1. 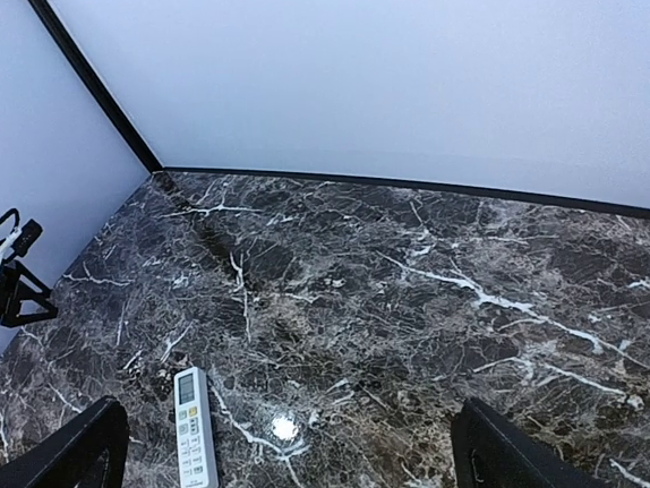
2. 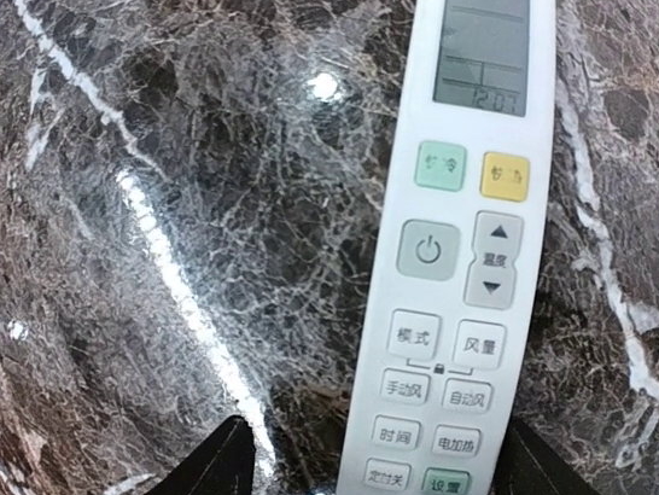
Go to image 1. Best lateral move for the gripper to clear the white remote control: right.
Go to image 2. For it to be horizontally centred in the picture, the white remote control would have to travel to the left.
